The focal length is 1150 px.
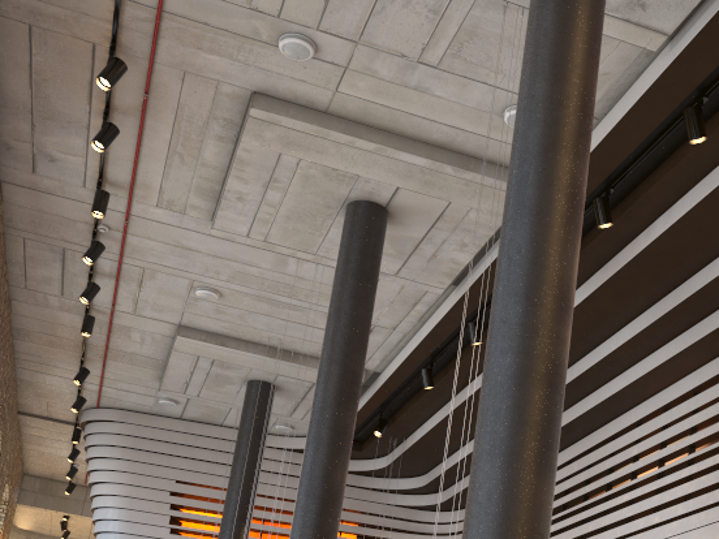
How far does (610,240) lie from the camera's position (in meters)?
9.91

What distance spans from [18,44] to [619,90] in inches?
175

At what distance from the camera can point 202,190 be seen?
10754 mm

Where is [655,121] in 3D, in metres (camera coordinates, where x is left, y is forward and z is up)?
(-2.10, 8.25, 1.04)

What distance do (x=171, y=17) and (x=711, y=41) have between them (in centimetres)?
370

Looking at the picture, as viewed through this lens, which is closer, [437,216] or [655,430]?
[437,216]

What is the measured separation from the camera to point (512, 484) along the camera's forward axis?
4718 millimetres

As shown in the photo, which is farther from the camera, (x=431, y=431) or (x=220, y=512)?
(x=220, y=512)

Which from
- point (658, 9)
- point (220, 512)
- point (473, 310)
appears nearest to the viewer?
point (658, 9)

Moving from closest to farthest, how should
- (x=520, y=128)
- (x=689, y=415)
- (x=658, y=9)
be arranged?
(x=520, y=128), (x=658, y=9), (x=689, y=415)

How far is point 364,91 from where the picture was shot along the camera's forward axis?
8.91 m

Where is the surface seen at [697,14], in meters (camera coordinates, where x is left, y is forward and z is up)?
(-2.13, 7.41, 1.59)

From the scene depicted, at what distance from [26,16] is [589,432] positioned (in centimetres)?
743

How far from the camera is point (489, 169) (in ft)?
31.0

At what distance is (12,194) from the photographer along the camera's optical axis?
37.6 ft

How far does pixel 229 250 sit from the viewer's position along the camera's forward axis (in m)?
11.8

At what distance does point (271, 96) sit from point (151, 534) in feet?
31.8

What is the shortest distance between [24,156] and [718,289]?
244 inches

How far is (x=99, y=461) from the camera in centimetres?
1743

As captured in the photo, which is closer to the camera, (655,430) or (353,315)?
(353,315)

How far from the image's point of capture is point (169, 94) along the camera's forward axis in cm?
940

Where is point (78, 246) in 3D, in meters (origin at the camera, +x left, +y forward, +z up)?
(2.89, 12.33, 0.21)

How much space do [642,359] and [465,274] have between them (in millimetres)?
1992
